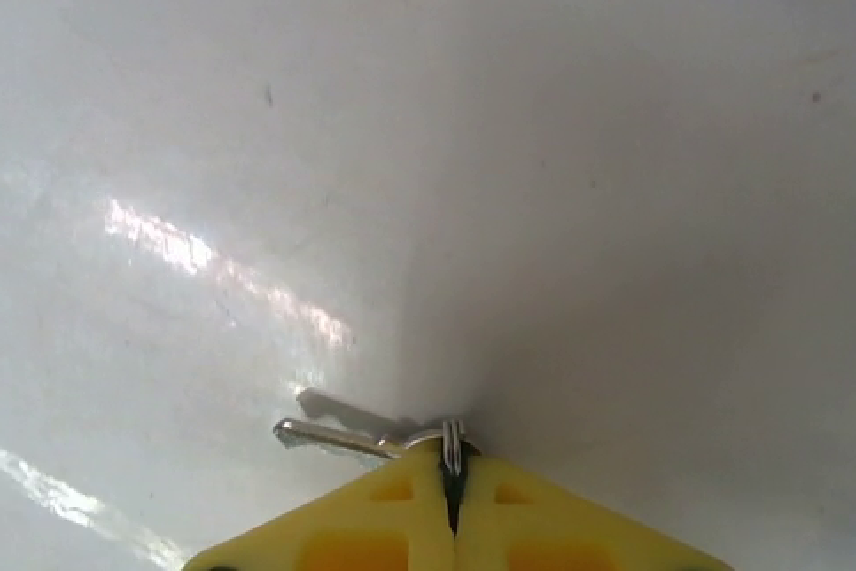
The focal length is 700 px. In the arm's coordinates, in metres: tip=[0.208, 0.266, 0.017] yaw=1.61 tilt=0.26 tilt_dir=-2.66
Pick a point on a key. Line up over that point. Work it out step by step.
Key: pixel (328, 438)
Where the gripper would land: (462, 473)
Gap right in the image ≈ -0.020 m
Gap up in the image ≈ 0.004 m
Image right, in the arm's axes = (cos(yaw), sin(yaw)) = (cos(1.61), sin(1.61)) = (-0.039, 0.999)
Image up, in the arm's axes = (-sin(yaw), cos(yaw)) = (-0.999, -0.039)
Move = gap right × image right + gap up × image up = -0.020 × (-0.039, 0.999) + 0.004 × (-0.999, -0.039) = (-0.003, -0.020) m
Goal = tip + move = (0.208, 0.266) + (-0.003, -0.020) = (0.205, 0.246) m
Distance to move = √((-0.003)² + (-0.020)²) = 0.02022 m
Lined up before the move (within 0.02 m)? 0.02022 ≥ 0.02, so no
